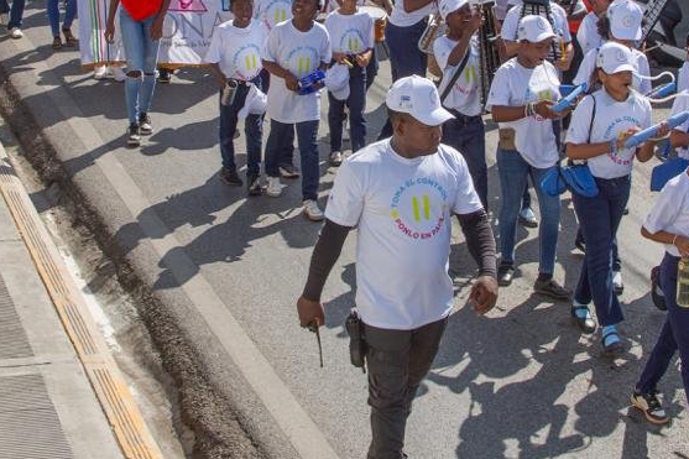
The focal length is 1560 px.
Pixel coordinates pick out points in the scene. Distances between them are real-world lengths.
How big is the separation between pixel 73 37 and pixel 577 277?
758 centimetres

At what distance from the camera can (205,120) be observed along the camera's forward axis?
42.2ft

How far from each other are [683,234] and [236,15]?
4789mm

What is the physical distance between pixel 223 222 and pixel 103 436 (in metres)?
3.27

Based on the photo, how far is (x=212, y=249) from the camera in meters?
9.85

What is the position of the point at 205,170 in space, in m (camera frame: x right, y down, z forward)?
(-1.00, -0.44, 11.45)

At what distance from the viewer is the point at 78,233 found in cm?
1055

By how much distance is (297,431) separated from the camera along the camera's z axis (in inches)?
288

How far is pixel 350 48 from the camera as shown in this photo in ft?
34.2

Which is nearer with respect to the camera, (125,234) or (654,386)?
(654,386)

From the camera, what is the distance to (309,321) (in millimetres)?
6299

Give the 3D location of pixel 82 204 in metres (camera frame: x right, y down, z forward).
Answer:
(-1.79, -0.18, 10.86)

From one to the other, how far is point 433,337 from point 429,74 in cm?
558

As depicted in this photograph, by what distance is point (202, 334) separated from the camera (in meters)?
8.47

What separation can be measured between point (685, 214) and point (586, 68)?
2902 mm

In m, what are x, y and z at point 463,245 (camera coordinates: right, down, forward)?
(0.75, 0.10, 9.87)

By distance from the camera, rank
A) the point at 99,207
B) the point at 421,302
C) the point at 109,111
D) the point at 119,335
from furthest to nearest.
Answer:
the point at 109,111, the point at 99,207, the point at 119,335, the point at 421,302

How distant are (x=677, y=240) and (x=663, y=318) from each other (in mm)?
2100

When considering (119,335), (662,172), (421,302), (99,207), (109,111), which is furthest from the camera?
(109,111)

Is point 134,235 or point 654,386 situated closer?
point 654,386

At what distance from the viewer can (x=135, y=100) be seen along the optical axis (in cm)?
1205

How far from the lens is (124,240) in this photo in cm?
1000
